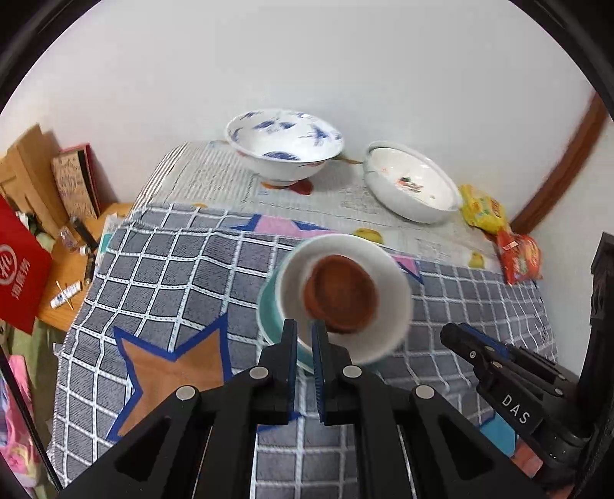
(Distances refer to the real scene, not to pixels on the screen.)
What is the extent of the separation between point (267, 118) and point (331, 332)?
370mm

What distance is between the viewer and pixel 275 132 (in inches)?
14.89

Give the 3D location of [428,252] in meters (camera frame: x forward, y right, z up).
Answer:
(0.345, 0.203, 0.024)

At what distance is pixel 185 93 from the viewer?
0.32 metres

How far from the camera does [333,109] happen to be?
36.8 cm

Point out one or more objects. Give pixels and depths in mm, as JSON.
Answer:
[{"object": "white bowl", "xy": [295, 274], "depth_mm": 202}, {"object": "grey checked cloth", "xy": [160, 268], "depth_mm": 240}, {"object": "small brown bowl", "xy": [340, 294], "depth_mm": 206}, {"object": "teal plate", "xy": [269, 314], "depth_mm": 215}]

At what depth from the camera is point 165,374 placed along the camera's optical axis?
17.5 cm

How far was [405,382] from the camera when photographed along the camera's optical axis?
0.23 meters

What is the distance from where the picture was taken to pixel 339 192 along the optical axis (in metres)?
0.38

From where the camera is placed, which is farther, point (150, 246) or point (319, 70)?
point (319, 70)

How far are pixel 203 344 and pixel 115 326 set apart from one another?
0.10 meters

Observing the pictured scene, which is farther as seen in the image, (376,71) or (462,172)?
(462,172)

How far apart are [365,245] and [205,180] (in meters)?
0.27

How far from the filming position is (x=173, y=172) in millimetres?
338

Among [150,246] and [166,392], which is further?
[150,246]

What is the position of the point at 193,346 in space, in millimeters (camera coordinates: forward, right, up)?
(195, -102, -73)

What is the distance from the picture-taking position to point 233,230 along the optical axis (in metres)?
0.28

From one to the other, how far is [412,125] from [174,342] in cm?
52.8
